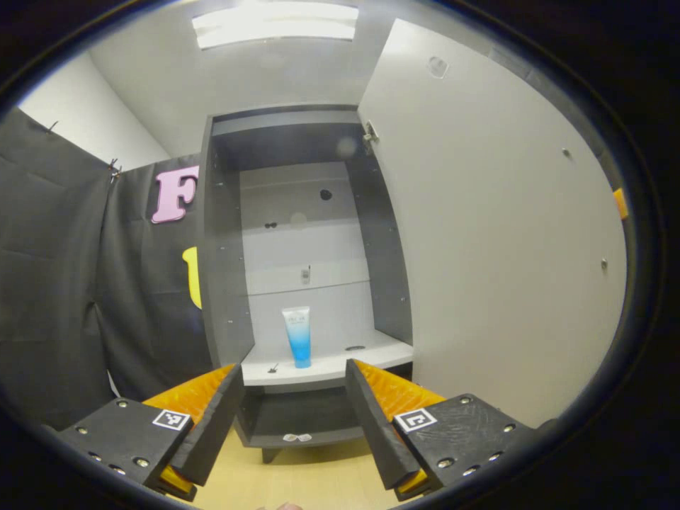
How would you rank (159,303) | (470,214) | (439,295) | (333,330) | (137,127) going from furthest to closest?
(137,127) > (159,303) > (333,330) > (439,295) > (470,214)

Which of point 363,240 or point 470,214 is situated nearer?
point 470,214

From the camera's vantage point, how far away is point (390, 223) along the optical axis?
481 mm

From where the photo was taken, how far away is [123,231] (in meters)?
0.707

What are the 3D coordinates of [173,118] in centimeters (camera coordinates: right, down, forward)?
(-163.6, -169.6, 148.2)

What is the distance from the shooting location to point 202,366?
0.713m

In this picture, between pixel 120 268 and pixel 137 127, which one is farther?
pixel 137 127

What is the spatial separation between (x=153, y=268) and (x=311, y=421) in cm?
91.4

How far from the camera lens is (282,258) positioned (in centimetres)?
64.0

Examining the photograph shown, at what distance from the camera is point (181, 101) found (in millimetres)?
1310

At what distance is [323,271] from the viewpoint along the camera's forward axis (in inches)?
25.78

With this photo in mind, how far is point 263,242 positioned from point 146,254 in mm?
633

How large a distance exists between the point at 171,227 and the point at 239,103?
1.869 m

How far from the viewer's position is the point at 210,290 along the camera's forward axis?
33.0cm

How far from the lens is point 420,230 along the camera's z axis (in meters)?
0.348

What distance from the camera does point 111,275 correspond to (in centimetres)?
63.4

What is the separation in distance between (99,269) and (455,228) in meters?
1.317

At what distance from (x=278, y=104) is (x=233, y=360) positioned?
67.1 centimetres

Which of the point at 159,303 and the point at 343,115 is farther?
the point at 159,303

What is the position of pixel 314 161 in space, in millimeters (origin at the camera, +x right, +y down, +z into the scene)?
(-72, -359, 701)

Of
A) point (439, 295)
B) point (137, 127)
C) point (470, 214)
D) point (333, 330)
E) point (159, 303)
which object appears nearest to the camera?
point (470, 214)

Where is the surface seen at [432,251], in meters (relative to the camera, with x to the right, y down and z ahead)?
(0.143, -0.006, 0.327)

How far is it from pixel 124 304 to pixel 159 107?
220.0 cm
